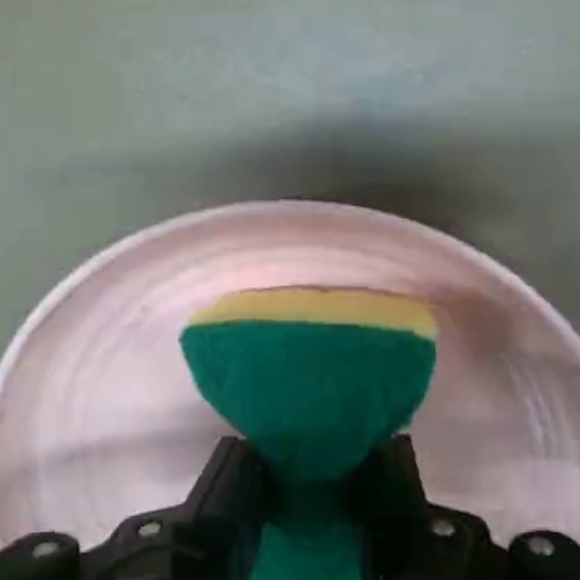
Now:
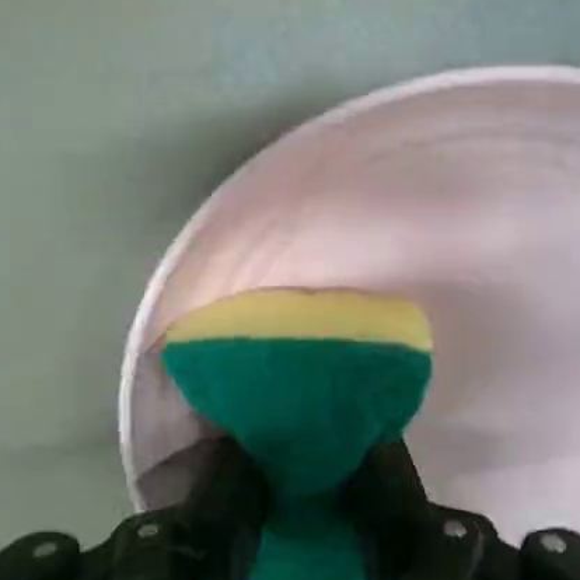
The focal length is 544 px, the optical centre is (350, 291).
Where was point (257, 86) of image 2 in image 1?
[120, 191]
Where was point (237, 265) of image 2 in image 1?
[97, 341]
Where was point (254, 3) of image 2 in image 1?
[118, 125]
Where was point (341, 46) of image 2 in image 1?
[190, 165]
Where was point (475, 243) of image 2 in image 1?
hidden
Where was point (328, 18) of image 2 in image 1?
[179, 142]
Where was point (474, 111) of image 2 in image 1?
[288, 232]
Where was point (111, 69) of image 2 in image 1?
out of view
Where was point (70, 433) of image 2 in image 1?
out of view
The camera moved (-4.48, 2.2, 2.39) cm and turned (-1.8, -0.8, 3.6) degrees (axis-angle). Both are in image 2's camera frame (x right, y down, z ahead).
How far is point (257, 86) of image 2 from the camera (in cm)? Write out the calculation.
Same point in image 1: (120, 191)
Lens distortion: small
Without the rotation = (120, 191) rotated by (1.8, 0.8, -3.6) degrees = (121, 188)
Shift in x = 121 - 257 = -136 px
Pixels from centre = 121 - 350 = -229 px
Depth = (focal length * move right - pixels from centre * move ahead) / shift = (544 * (-4.48) - (-229) * 2.39) / (-136) = (-2437.12 - (-547.31)) / (-136) = -1889.81 / (-136) = 13.9 cm
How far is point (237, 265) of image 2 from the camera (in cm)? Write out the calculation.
Same point in image 1: (97, 341)
Lens distortion: small
Without the rotation = (97, 341) rotated by (1.8, 0.8, -3.6) degrees = (110, 339)
Shift in x = 110 - 237 = -127 px
Pixels from centre = 110 - 350 = -240 px
Depth = (focal length * move right - pixels from centre * move ahead) / shift = (544 * (-4.48) - (-240) * 2.39) / (-127) = (-2437.12 - (-573.6)) / (-127) = -1863.52 / (-127) = 14.7 cm
